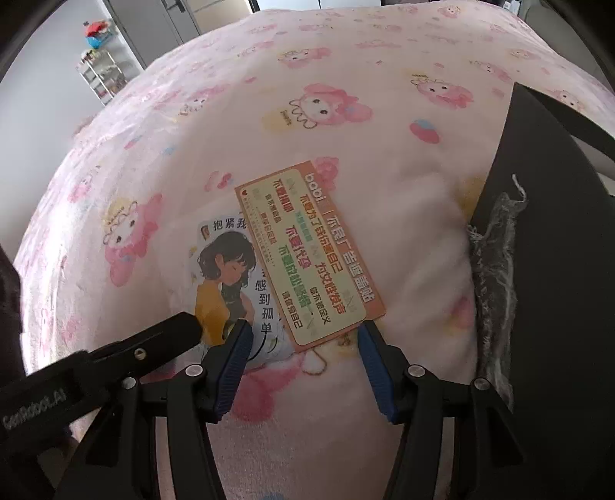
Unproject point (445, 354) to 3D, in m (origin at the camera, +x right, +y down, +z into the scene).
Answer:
(0.070, 0.045, 0.097)

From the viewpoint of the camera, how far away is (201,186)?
0.166 meters

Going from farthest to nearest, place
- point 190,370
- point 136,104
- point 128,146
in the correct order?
point 136,104 → point 128,146 → point 190,370

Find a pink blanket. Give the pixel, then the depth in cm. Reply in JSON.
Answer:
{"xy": [384, 69], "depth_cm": 20.8}

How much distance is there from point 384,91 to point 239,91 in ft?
0.564

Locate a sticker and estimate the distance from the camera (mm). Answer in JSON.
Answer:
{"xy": [226, 276], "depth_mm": 130}

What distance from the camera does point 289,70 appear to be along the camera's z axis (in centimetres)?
23.1

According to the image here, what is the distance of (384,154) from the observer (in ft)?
0.490

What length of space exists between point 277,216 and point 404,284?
0.082m

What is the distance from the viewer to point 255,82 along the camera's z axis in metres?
0.232

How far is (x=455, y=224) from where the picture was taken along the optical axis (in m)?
0.123

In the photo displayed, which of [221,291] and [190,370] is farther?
[221,291]

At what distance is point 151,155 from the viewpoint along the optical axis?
0.695 feet

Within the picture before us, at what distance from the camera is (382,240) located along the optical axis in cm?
12.4

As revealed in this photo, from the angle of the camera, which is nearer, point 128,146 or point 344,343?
point 344,343

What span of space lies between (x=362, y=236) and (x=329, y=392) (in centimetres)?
8.2

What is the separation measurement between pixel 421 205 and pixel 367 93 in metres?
0.146

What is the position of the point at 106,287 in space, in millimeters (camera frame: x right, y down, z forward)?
(-164, 20, 145)

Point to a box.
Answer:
(546, 270)

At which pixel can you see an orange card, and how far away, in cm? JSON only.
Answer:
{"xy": [307, 249], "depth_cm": 12.9}

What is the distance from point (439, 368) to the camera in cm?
9.4
